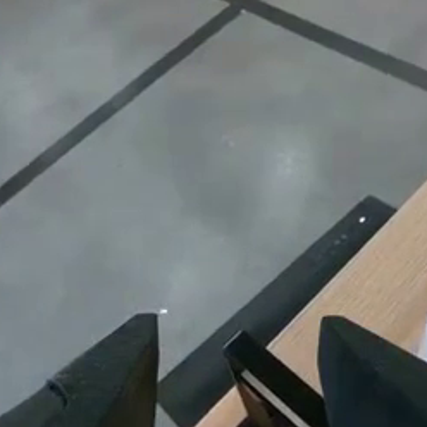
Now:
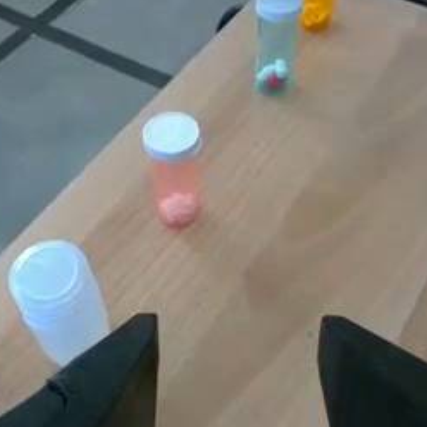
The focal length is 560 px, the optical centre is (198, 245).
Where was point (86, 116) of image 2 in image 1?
[292, 95]
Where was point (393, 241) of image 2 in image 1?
out of view
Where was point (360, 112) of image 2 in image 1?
out of view
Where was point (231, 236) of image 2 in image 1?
out of view
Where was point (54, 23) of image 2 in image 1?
out of view
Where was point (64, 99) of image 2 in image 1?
[270, 77]
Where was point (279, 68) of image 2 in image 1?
out of view
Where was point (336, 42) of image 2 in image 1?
out of view
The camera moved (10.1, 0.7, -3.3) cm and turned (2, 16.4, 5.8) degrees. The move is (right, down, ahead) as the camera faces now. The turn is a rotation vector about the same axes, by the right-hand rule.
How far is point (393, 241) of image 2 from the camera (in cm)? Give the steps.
Match in image 1: out of view, so can't triangulate
Depth ≈ 29.2 cm
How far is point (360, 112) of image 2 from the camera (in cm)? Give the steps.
Match in image 1: out of view, so can't triangulate
Depth ≈ 34.4 cm
